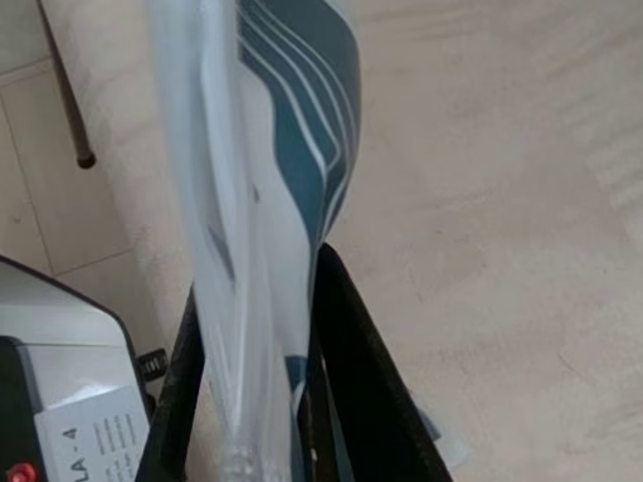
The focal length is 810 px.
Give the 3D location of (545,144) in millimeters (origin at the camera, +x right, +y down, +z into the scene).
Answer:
(64, -29, 253)

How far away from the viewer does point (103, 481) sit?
0.686 metres

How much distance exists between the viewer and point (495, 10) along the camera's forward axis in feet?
0.880

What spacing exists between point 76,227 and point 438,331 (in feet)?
2.905

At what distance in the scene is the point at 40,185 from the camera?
1.057 metres

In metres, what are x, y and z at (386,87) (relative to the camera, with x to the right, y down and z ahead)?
(0.019, -0.047, 0.255)

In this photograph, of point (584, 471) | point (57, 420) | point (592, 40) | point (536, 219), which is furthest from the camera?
point (57, 420)

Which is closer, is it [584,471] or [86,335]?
[584,471]

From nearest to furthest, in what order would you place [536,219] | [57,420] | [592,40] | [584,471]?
[584,471], [536,219], [592,40], [57,420]

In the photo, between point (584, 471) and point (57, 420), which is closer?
point (584, 471)

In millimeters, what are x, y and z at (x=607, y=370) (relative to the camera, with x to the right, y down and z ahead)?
(75, 35, 230)

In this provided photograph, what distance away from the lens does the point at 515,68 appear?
0.857ft

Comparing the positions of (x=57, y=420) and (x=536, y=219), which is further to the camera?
(x=57, y=420)

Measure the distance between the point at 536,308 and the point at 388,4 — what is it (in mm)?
106

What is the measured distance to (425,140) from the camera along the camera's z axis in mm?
250

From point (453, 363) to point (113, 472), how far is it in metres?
0.540

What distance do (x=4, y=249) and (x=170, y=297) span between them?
2.878ft

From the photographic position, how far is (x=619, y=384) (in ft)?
0.751

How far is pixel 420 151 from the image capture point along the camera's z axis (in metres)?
0.249

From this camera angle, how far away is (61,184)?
105.8cm

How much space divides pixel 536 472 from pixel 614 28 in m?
0.140

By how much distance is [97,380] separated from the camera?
717 millimetres
